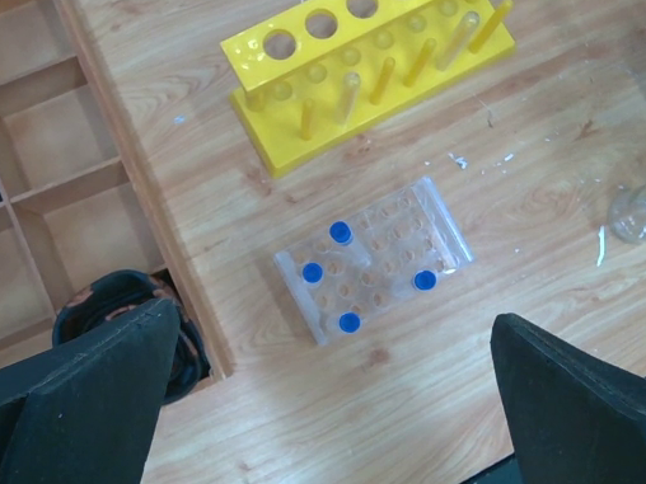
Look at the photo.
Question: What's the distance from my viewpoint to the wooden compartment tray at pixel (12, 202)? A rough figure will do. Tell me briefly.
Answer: 379 mm from the camera.

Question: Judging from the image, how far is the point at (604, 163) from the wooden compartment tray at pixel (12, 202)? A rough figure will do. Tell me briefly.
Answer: Around 464 mm, point to point.

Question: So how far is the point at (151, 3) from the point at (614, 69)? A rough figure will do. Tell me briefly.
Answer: Close to 401 mm.

